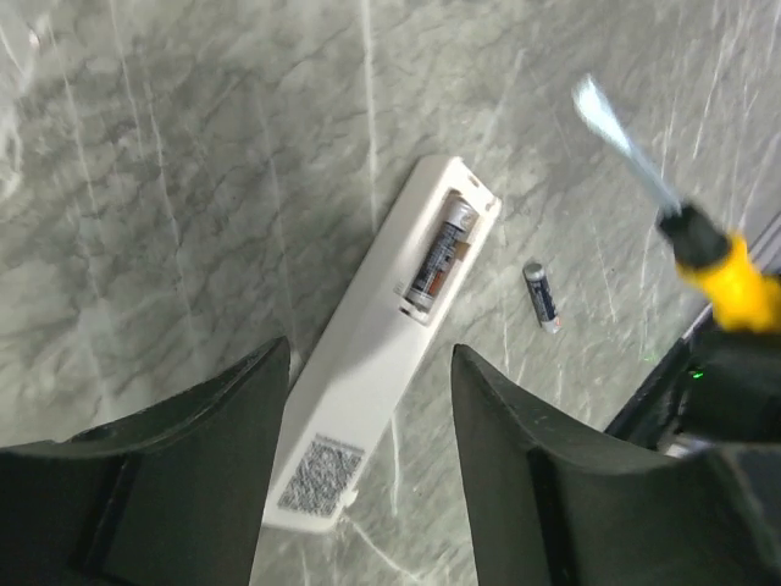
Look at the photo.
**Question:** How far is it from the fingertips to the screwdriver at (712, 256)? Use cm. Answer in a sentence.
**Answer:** From the fingertips, the distance to the screwdriver at (712, 256) comes to 10cm.

